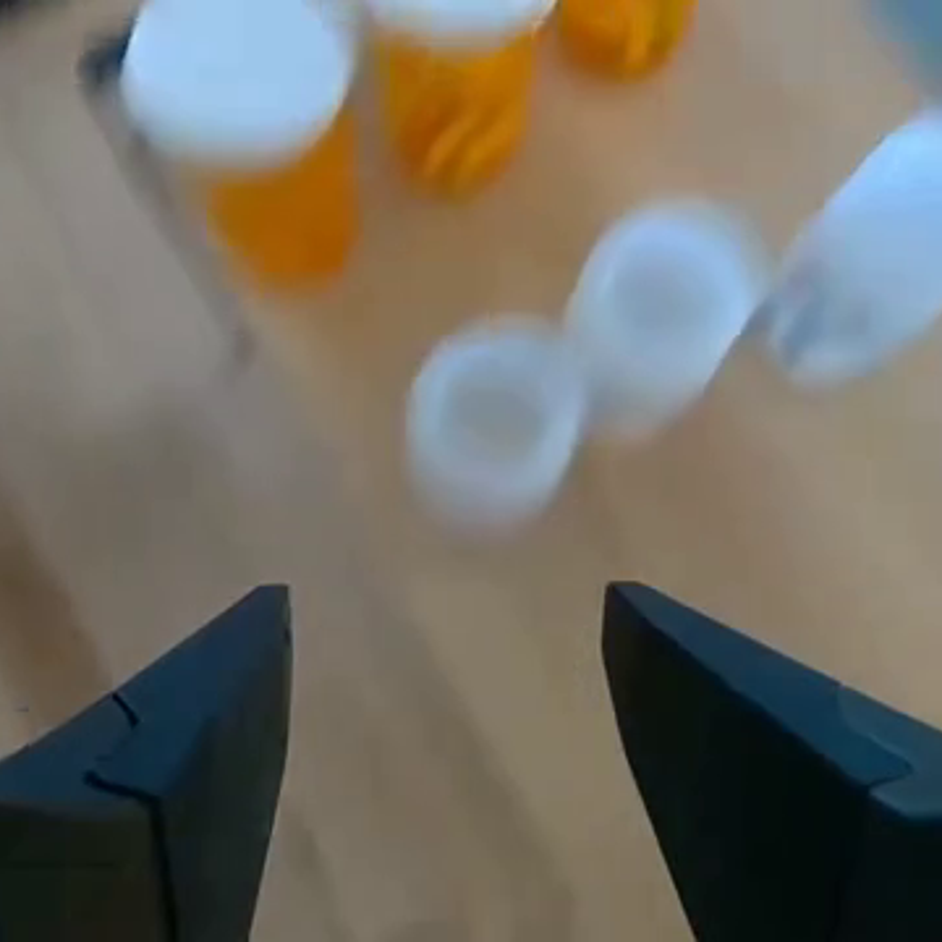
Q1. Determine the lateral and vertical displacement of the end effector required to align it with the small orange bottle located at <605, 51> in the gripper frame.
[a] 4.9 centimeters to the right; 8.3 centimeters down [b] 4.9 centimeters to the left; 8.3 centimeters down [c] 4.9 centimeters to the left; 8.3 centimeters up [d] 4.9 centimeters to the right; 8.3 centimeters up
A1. d

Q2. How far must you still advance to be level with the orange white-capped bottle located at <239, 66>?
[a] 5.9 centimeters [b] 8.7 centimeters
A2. b

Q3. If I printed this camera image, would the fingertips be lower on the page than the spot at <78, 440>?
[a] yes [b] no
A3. a

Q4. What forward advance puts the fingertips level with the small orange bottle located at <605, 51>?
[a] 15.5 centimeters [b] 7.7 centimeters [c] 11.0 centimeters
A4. a

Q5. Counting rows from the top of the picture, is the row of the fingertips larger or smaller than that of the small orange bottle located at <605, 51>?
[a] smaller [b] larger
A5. b

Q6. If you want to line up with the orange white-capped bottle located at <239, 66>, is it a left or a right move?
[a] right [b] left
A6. b

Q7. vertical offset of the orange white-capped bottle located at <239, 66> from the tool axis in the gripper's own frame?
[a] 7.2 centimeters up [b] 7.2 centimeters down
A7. a

